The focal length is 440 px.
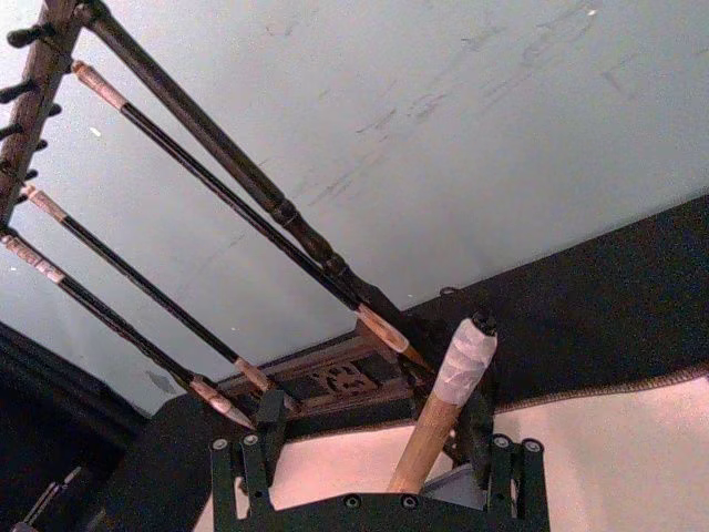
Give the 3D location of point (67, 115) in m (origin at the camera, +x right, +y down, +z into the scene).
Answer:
(-0.303, -0.160, 0.459)

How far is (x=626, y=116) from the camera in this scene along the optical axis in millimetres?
298

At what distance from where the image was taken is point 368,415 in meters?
0.40

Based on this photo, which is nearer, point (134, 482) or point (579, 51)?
point (579, 51)

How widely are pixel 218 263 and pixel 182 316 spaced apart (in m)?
0.24

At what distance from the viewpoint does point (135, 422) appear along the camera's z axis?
3.345 feet

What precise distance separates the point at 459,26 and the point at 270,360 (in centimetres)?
53.3

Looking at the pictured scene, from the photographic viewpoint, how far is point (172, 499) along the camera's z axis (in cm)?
58.0

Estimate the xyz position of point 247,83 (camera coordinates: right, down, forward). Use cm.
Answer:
(-8.9, -15.6, 37.0)

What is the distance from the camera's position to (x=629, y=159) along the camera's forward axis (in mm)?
316

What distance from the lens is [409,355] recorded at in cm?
25.7

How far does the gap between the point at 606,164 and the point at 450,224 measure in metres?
0.13

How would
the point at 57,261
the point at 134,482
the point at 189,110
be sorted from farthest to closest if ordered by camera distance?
the point at 134,482, the point at 57,261, the point at 189,110

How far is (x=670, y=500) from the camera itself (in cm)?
20.1

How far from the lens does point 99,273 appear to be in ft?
2.18

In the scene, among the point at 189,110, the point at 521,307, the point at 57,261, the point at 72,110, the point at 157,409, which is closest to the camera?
the point at 189,110

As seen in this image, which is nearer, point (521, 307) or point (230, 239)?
point (521, 307)

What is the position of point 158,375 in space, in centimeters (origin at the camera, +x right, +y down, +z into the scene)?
(-38.4, 21.6, 86.4)

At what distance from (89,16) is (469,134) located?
25.7cm

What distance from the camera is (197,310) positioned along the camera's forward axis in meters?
0.65

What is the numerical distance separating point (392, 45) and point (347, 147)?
9.4cm

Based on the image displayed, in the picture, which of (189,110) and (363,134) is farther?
(363,134)

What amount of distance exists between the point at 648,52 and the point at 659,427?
0.734 ft
